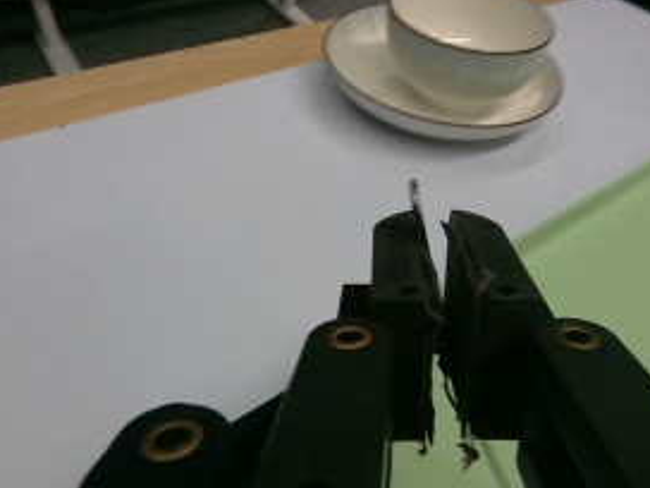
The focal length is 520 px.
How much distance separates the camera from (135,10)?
180.5cm

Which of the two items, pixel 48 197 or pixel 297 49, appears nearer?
pixel 48 197

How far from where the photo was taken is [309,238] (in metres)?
0.292

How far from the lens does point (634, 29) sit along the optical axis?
522 millimetres

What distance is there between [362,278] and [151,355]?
106mm

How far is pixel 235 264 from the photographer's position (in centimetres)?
27.8

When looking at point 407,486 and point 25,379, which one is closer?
point 407,486

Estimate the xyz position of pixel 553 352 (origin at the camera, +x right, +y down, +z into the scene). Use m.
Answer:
(0.031, 0.015, 0.067)

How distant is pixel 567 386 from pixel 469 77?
29.5cm

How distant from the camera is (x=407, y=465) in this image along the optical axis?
8.07 inches

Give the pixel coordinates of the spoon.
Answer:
[417, 194]

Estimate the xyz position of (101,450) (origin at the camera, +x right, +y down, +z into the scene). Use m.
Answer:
(-0.086, 0.080, 0.212)

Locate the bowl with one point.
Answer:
(469,37)

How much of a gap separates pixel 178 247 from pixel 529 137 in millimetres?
259

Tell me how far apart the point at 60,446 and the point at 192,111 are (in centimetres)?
23.0

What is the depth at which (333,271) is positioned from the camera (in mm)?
277

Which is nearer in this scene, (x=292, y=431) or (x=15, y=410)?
(x=292, y=431)

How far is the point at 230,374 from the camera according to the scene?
0.235 m

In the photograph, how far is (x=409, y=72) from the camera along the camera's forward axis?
1.132 feet
